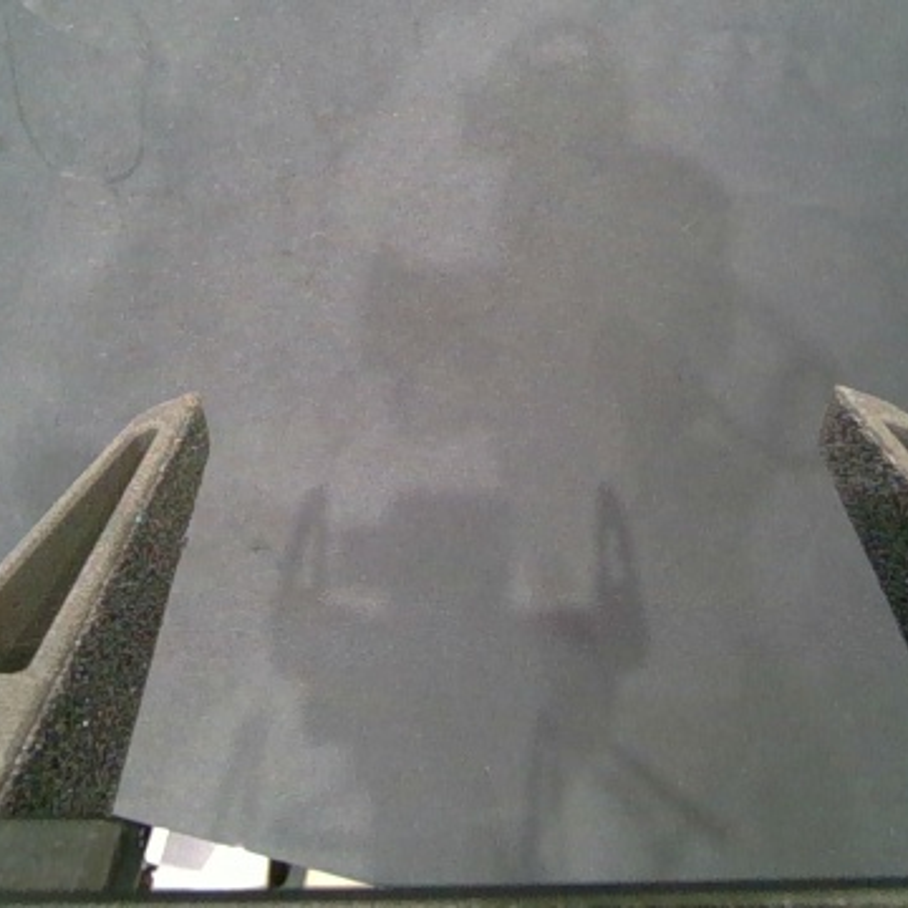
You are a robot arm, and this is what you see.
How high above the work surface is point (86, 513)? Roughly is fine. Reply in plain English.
It's 19 cm up.
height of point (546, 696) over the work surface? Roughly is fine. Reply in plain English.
It's 0 cm up.
